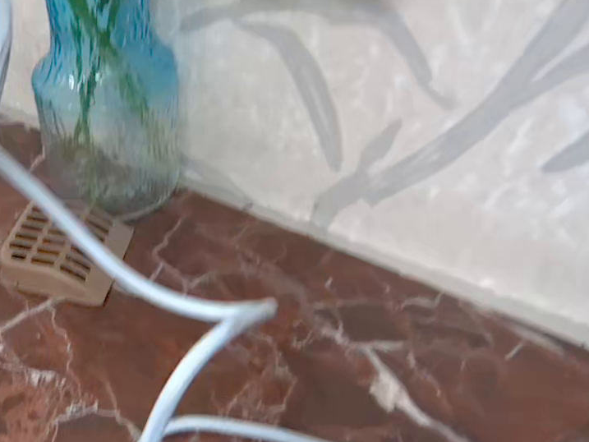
camera to point (431, 209) distance pls 48.5 cm.
camera to point (276, 66) distance pls 46.4 cm.
camera to point (490, 435) distance pls 39.2 cm.
camera to point (222, 376) distance pls 38.4 cm.
